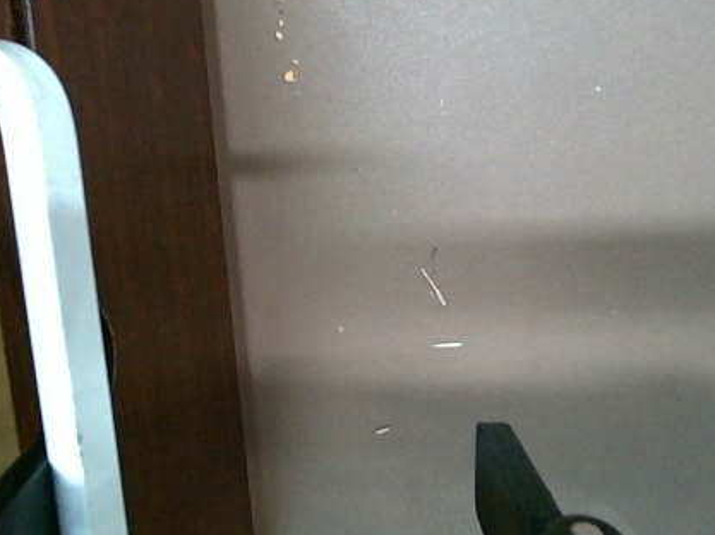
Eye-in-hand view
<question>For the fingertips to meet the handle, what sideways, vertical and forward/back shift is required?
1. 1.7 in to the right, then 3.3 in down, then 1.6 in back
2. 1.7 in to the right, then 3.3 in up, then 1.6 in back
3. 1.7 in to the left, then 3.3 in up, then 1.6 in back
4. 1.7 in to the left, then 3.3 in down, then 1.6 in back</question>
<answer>3</answer>
